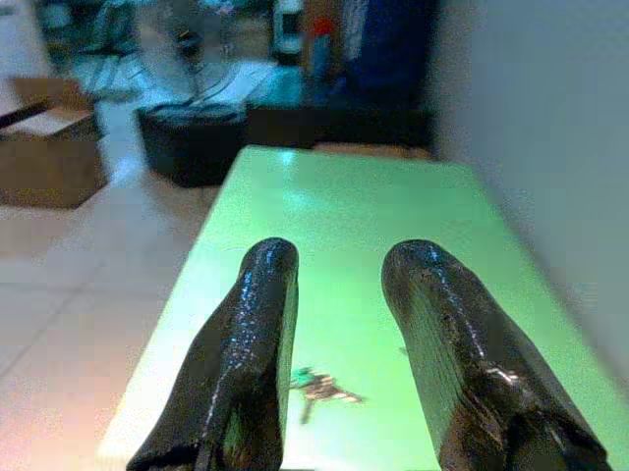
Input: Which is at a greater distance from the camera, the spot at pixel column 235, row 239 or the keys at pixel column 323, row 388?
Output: The spot at pixel column 235, row 239.
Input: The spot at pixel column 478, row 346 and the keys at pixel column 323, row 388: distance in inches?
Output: 11.8 inches.
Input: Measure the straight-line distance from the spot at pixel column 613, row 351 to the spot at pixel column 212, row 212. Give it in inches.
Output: 19.4 inches.
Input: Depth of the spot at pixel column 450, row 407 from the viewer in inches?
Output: 2.6 inches.
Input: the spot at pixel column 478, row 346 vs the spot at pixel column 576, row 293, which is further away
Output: The spot at pixel column 576, row 293.
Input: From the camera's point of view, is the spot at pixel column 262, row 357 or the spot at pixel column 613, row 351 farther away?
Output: The spot at pixel column 613, row 351.
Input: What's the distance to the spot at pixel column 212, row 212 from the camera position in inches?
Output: 22.5 inches.
